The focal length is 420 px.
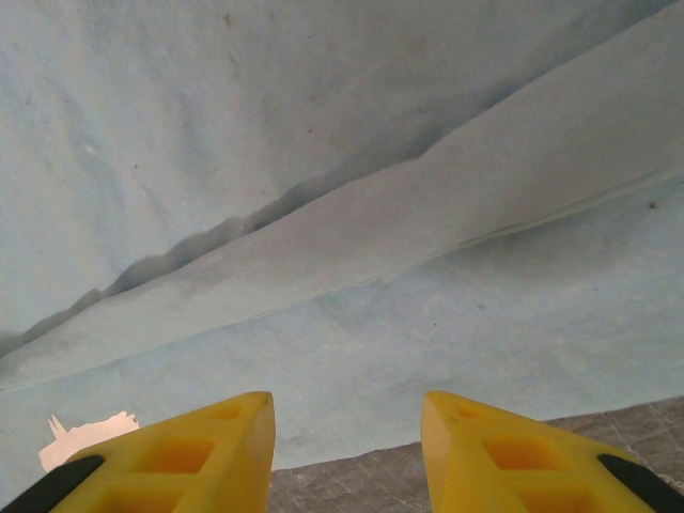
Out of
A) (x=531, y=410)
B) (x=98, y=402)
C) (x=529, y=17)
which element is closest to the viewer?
(x=529, y=17)

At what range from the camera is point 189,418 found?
0.076 m

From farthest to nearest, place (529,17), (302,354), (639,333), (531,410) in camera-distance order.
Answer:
1. (302,354)
2. (531,410)
3. (639,333)
4. (529,17)

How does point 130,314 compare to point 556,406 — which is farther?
point 130,314

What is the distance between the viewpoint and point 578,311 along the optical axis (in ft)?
0.376

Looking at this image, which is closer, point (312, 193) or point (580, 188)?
point (580, 188)

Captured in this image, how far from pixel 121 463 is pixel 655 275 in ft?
0.400

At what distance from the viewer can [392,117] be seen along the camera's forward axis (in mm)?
108

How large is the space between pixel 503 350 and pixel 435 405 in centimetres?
5.5

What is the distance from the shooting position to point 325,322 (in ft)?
0.476

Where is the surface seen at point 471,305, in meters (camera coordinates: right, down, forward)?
(0.037, 0.015, 0.124)

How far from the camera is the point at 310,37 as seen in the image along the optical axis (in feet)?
0.349

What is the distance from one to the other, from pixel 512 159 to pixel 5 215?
0.201 m

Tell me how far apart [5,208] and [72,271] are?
0.037 m

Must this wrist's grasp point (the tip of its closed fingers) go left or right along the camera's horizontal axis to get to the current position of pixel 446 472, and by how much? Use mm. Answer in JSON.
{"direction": "right", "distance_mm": 17}

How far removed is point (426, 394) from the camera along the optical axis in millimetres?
89

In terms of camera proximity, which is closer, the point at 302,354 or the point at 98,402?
the point at 302,354

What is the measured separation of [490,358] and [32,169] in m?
0.181

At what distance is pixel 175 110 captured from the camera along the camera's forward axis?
128mm

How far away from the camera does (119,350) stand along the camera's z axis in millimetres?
186

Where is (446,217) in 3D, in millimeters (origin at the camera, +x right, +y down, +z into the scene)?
(28, -10, 115)

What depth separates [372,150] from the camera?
4.49 inches

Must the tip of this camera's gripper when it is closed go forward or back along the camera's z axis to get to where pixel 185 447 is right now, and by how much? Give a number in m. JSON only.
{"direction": "back", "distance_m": 0.022}

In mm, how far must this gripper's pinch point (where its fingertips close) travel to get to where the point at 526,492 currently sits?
44

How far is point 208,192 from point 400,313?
2.91 inches

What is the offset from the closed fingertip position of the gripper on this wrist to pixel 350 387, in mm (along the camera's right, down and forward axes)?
(1, 15, 61)

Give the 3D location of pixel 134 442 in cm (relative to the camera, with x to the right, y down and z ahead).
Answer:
(-3.5, 3.1, 6.8)
